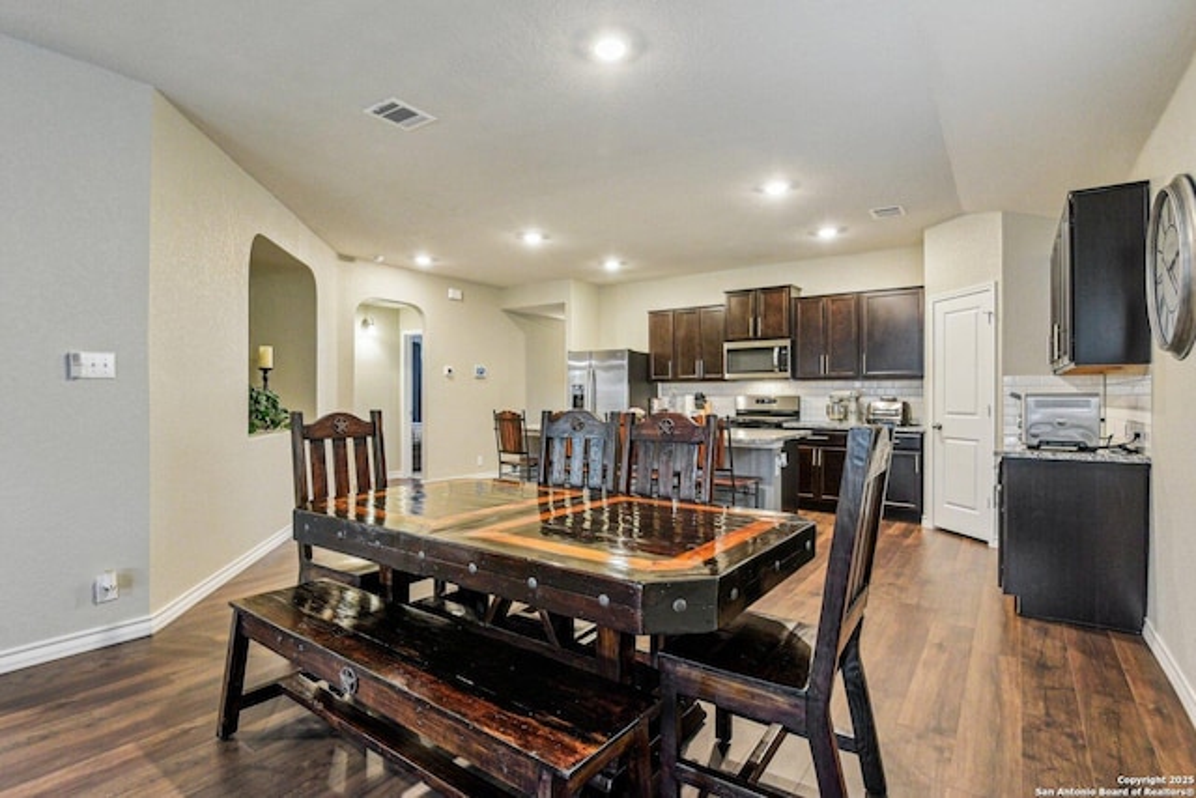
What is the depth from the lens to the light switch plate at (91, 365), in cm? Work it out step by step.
Edges: (66, 365), (116, 365)
Real size across the view ≈ 22.0 cm
Size in pixels = 116 − 66 = 50 px
Focal length ≈ 610 px
Depth = focal length × real size ÷ size in pixels = 610 × 22.0 ÷ 50 = 268.4 cm
